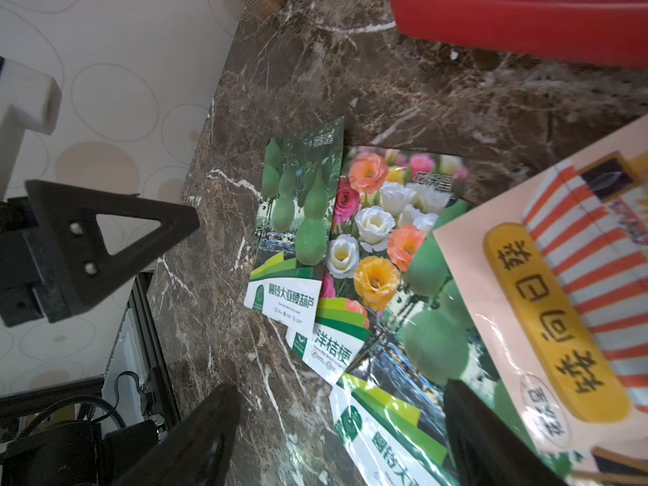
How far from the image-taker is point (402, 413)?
17.2 centimetres

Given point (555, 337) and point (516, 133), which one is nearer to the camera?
point (555, 337)

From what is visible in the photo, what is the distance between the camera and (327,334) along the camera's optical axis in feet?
0.726

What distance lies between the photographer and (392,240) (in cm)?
19.6

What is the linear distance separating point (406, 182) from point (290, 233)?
0.399 ft

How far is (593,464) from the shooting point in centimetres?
11.4

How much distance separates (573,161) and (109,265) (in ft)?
0.827

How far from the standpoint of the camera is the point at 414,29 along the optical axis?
0.177 metres

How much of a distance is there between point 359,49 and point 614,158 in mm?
200

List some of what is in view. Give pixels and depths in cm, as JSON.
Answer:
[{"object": "peach packet", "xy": [609, 294], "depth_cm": 11.3}]

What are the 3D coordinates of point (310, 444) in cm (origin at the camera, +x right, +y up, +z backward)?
(-1.0, -15.5, -22.6)

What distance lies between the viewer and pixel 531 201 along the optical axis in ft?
0.448

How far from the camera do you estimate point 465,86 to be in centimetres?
17.1

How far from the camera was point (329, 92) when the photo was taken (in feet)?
0.847

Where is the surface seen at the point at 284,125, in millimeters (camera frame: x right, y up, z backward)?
(-43, 120, -301)

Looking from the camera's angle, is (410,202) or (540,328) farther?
(410,202)

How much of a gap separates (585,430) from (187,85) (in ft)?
1.945

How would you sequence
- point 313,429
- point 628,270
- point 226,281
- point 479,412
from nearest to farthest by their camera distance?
point 479,412, point 628,270, point 313,429, point 226,281
